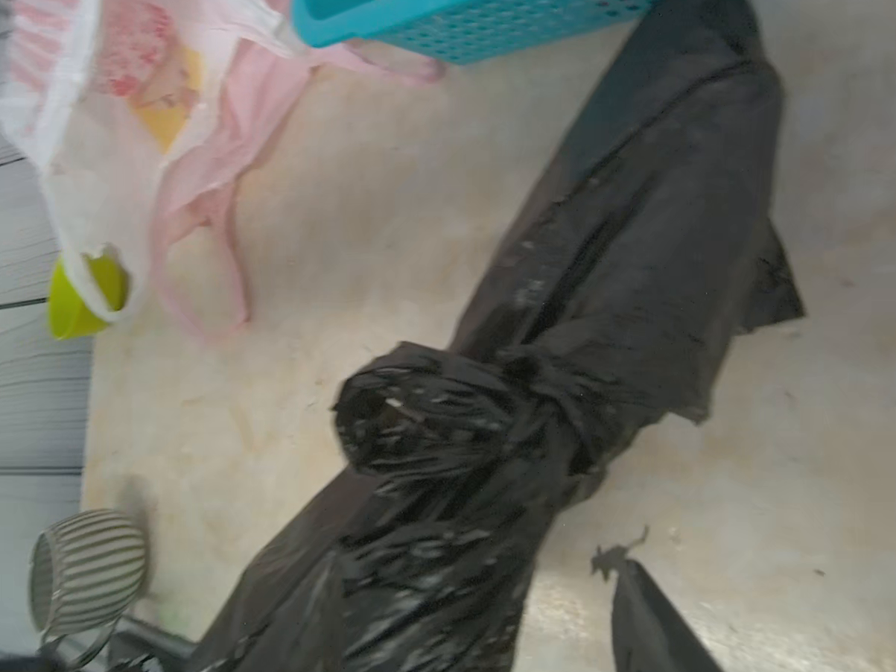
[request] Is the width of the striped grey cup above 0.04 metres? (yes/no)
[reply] Yes.
